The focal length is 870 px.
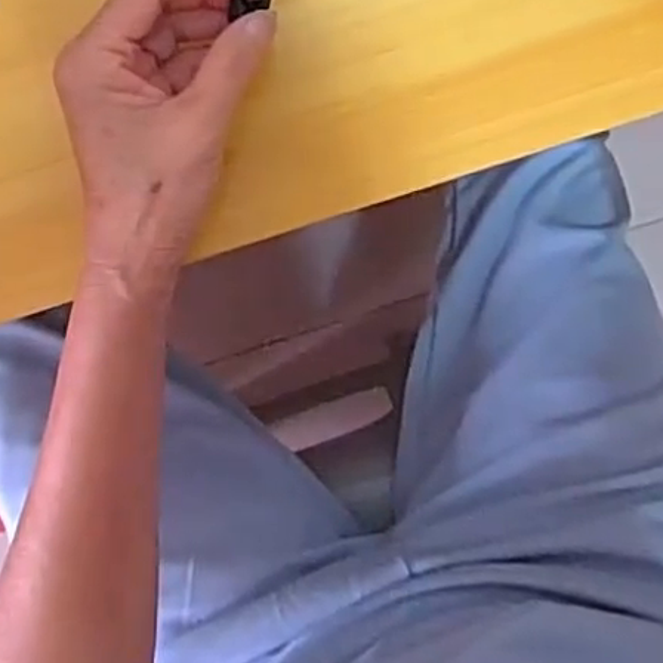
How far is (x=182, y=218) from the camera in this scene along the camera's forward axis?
1.023 feet

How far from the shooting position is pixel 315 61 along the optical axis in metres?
0.35

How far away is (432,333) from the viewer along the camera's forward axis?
59.5 cm

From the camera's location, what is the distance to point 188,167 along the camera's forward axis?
303mm

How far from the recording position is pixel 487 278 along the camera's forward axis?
59.5 centimetres

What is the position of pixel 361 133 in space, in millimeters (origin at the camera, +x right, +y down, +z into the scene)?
(12, -83, 359)

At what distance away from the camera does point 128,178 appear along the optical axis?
0.978 feet

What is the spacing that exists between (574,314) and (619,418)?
63 mm

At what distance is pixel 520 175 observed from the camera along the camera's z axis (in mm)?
600

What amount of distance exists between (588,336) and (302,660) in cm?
24.8

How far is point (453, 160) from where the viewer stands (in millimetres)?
366

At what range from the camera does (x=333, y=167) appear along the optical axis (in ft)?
1.18

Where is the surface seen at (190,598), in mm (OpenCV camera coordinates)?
(-78, 138, 492)

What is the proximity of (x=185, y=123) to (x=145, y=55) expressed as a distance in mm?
51

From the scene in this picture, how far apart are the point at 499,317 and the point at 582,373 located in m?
0.07

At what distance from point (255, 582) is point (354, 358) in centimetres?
38.6

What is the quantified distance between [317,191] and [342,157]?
0.02 m

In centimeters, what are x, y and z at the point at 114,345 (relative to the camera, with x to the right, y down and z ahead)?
(-7.9, 0.4, 31.5)
